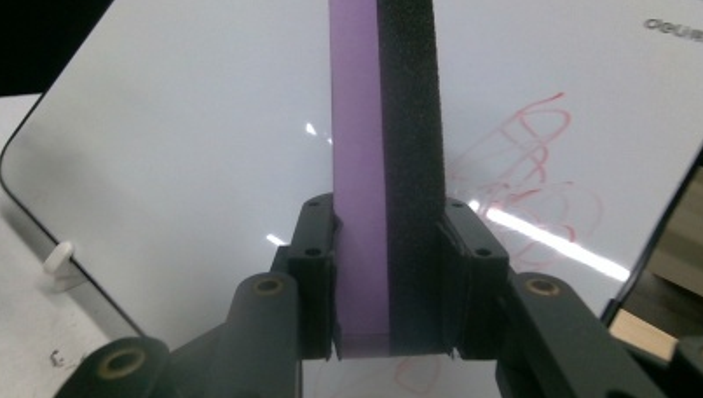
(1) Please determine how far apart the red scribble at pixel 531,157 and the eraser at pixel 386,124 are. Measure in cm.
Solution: approx 11.1 cm
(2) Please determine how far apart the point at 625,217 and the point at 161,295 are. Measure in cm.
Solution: approx 23.5 cm
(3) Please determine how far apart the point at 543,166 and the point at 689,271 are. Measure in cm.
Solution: approx 141.4 cm
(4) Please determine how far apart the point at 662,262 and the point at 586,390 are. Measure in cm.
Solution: approx 152.8 cm
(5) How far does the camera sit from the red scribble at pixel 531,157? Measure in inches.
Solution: The red scribble at pixel 531,157 sits about 7.1 in away.
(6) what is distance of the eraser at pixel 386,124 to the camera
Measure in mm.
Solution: Around 98 mm.
